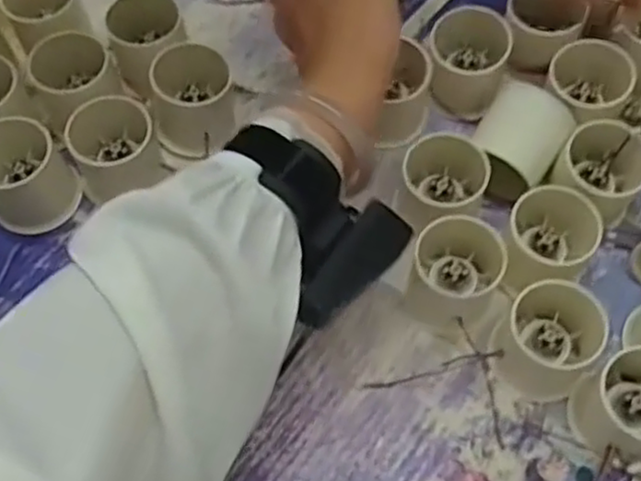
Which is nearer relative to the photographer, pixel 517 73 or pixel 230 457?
pixel 230 457

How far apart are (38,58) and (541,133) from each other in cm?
31.8

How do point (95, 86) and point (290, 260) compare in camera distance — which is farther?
point (95, 86)

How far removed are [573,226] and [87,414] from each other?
303 millimetres

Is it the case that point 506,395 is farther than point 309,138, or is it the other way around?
point 506,395

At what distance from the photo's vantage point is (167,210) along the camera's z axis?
0.309 meters

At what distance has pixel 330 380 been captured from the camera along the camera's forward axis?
41.1cm

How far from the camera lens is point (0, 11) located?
1.597 ft

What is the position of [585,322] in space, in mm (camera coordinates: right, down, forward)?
(152, 47, 404)

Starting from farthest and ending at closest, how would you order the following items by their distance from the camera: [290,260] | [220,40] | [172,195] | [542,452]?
[220,40]
[542,452]
[290,260]
[172,195]

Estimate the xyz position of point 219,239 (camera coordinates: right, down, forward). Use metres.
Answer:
(-0.044, 0.000, 0.309)

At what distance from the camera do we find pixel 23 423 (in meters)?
0.256

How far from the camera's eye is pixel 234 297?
0.314m

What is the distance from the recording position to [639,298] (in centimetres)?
43.3

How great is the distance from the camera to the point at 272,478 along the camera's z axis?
1.258 feet

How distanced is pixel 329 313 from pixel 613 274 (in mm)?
195

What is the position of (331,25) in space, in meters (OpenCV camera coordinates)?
(0.006, -0.116, 0.392)

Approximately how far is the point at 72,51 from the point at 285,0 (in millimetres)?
145

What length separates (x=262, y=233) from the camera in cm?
32.6

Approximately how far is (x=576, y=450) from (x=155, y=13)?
0.379 meters

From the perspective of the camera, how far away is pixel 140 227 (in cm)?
30.6

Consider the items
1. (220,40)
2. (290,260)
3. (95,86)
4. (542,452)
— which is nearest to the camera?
(290,260)

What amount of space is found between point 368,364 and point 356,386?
0.049 ft
